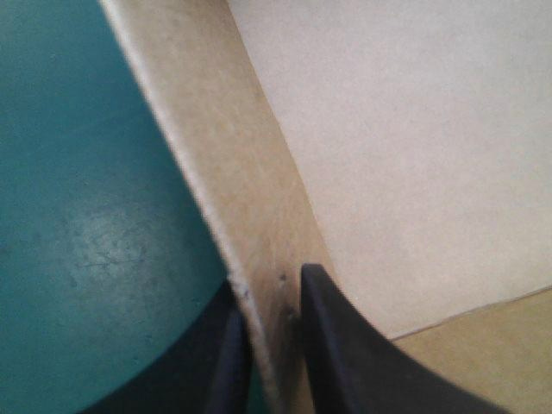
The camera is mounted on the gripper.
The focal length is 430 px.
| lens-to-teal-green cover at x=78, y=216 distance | 19.4 centimetres |
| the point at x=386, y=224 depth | 19.6 centimetres |
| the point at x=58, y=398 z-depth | 21.0 centimetres |
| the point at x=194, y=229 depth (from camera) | 19.7 centimetres |
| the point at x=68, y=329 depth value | 20.3 centimetres |
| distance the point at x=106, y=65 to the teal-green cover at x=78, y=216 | 6.8 centimetres |
